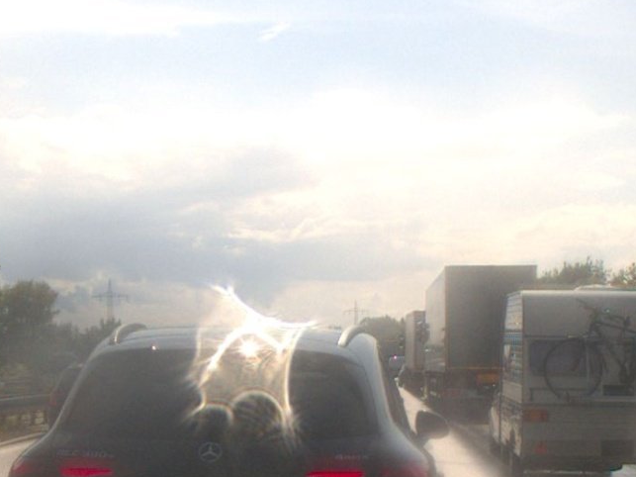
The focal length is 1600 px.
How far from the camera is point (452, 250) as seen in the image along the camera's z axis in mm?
44139

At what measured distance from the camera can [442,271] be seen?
4419 centimetres

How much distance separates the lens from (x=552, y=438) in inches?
752

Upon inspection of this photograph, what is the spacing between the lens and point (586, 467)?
64.2ft

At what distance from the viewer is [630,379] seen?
746 inches

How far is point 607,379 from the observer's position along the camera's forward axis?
19.1 m

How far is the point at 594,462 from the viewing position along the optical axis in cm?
1954

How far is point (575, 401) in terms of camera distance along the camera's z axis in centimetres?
1889
